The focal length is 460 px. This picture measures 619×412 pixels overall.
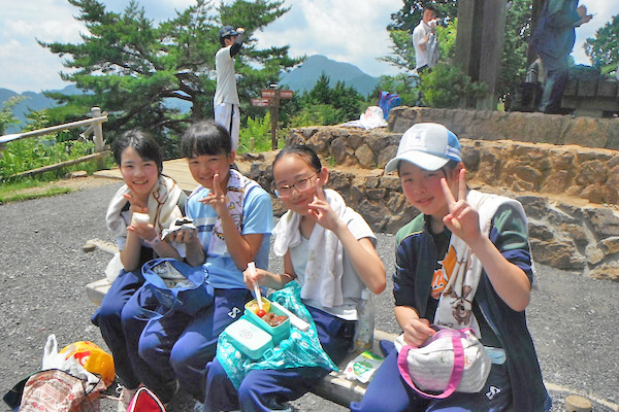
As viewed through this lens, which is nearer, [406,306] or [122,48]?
[406,306]

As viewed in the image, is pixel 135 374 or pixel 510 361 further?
pixel 135 374

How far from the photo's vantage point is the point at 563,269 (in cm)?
414

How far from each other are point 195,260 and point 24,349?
66.3 inches

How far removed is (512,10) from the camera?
13703mm

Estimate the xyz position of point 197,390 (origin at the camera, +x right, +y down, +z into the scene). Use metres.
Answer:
(-0.47, 0.78, 1.94)

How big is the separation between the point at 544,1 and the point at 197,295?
5926mm

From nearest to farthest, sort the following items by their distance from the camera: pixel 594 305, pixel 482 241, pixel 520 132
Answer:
pixel 482 241, pixel 594 305, pixel 520 132

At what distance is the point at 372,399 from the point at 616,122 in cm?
416

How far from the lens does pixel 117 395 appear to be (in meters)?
2.48

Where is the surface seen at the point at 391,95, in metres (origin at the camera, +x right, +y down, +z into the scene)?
(1.20, -1.63, 6.81)

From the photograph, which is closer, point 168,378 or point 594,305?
point 168,378

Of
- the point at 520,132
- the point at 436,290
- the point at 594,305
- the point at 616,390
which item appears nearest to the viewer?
the point at 436,290

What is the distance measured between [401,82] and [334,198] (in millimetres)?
5937

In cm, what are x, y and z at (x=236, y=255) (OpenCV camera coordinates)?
(-33, 22, 207)

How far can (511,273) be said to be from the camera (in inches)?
52.6

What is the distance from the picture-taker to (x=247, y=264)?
2098mm

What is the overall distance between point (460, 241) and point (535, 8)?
7235 mm

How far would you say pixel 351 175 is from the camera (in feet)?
18.0

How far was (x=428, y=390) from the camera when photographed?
1.49 metres

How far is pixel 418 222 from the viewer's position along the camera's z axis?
5.47ft

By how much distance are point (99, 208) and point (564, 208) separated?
5631 mm

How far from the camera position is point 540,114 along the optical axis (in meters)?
4.92
